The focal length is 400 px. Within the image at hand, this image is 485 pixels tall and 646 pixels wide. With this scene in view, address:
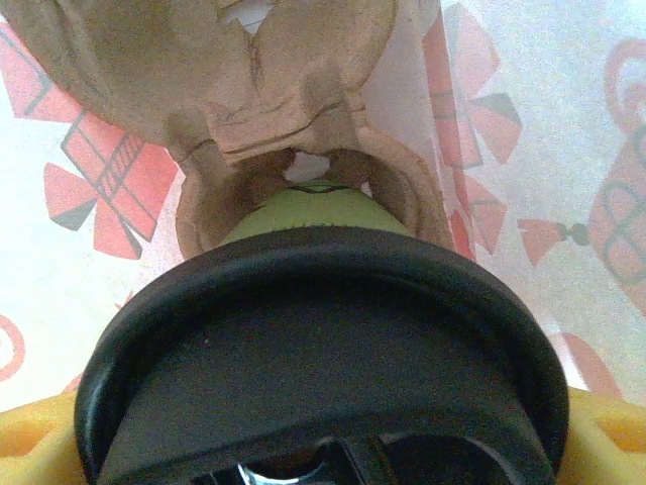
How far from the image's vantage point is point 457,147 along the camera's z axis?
176 mm

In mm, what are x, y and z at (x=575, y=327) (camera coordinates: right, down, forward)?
(143, 46, 222)

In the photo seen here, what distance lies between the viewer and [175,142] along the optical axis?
0.491 feet

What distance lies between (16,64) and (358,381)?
0.608 feet

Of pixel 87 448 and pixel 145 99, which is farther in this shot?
pixel 145 99

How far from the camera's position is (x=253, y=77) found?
0.481 feet

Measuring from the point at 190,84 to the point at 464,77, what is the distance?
0.11m

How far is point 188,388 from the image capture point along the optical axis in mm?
62

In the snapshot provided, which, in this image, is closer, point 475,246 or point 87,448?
point 87,448

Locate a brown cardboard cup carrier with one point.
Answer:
(253,101)

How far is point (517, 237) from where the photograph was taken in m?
0.20

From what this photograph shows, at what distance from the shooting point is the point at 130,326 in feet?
0.21

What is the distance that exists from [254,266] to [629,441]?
0.231 ft

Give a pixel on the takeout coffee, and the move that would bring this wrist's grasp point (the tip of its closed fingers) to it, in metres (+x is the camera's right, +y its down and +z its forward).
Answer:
[323, 354], offset (-0.001, -0.019, -0.034)

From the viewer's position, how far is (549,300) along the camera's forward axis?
21.4 centimetres

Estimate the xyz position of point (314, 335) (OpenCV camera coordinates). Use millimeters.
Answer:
(-1, 14, 62)

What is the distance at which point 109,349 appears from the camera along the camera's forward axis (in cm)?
6.6

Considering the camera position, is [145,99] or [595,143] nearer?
[145,99]

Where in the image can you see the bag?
(323, 210)

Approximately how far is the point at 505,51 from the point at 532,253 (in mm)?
98
